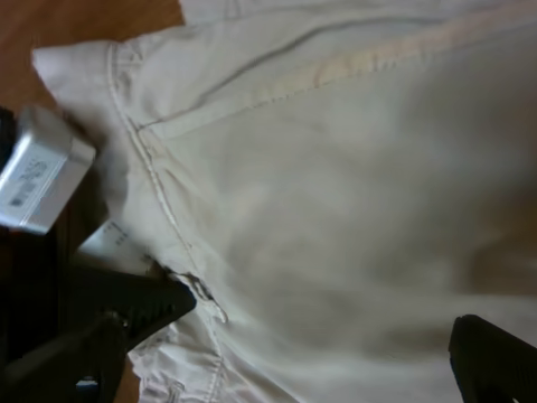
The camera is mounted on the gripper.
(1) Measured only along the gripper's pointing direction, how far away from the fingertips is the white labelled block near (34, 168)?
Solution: 5.5 cm
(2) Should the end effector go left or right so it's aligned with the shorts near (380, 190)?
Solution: Right
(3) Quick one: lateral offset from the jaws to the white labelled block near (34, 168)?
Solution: Left: 9.5 cm
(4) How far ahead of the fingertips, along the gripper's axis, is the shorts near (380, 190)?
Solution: 7.3 cm
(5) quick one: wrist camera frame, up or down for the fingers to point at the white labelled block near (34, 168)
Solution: Up
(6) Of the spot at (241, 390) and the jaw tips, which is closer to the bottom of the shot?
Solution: The spot at (241, 390)
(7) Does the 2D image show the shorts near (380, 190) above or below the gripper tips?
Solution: Above
